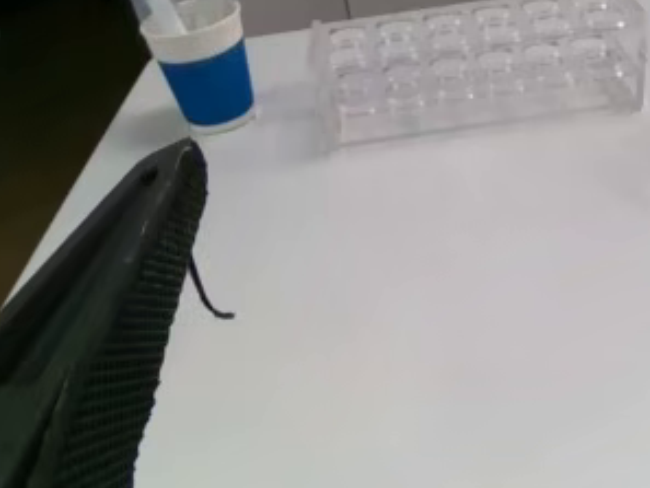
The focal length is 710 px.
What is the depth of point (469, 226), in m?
0.439
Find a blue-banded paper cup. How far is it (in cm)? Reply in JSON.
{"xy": [198, 55], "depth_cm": 53.0}
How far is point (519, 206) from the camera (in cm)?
44.8
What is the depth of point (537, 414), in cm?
32.4
